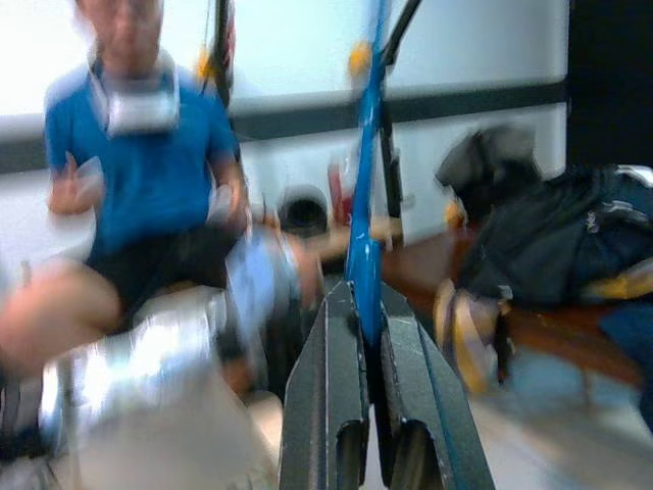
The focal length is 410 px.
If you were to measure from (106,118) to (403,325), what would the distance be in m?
1.20

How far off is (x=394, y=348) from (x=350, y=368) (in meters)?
0.01

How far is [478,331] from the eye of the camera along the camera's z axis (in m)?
0.79

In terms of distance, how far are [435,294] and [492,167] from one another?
1.716ft

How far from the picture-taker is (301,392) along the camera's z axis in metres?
0.07

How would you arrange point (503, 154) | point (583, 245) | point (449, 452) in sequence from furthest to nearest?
point (503, 154) > point (583, 245) > point (449, 452)

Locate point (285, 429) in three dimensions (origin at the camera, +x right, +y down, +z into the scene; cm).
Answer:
(-0.7, 3.3, 7.3)

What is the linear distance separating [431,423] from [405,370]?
0.01 meters

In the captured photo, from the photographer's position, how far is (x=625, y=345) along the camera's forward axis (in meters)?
0.62

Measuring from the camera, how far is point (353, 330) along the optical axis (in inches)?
3.18

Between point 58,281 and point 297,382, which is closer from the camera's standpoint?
point 297,382

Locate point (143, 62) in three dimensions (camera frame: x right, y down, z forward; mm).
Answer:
(-455, -444, 1039)

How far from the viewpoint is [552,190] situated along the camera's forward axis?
906 millimetres

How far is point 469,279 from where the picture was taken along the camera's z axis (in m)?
0.87

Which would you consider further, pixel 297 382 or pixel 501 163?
pixel 501 163

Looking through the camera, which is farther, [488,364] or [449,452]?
[488,364]

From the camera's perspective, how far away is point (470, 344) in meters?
0.80

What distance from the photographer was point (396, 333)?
80 mm

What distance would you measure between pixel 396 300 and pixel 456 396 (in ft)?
0.07

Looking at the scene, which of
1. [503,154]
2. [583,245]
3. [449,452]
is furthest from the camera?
[503,154]

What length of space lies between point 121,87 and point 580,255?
1.12 meters

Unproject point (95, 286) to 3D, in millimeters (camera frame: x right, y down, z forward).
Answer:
(-508, 104, 916)

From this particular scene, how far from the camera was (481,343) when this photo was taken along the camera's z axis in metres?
0.79
